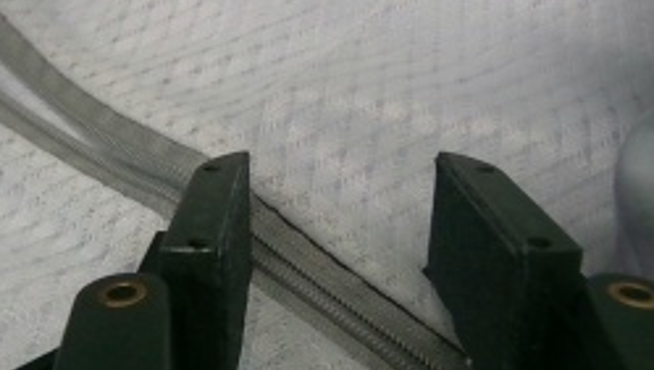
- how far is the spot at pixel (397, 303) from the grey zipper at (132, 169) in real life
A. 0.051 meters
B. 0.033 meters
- A.
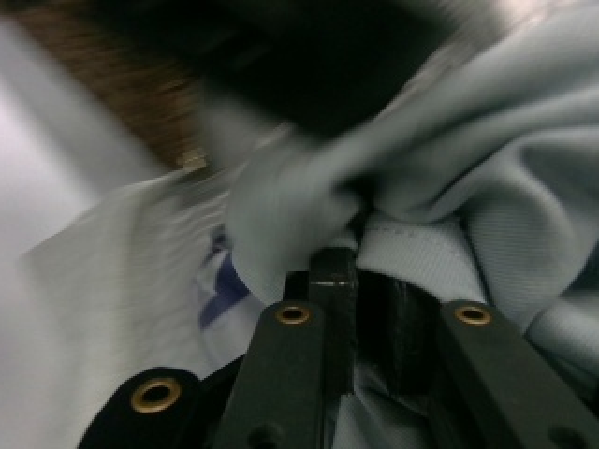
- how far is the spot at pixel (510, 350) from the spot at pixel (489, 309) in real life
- 0.010 meters
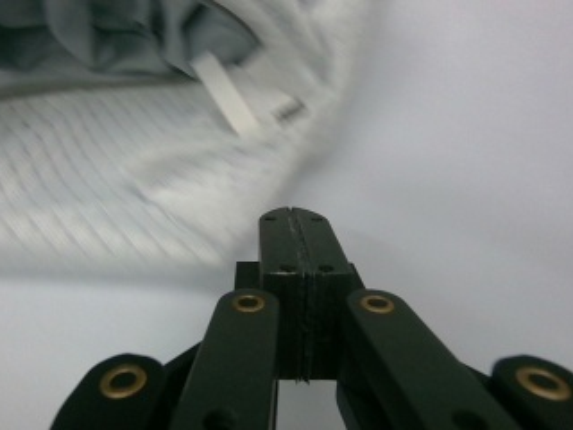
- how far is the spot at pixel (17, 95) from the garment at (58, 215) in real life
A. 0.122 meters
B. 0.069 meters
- B.
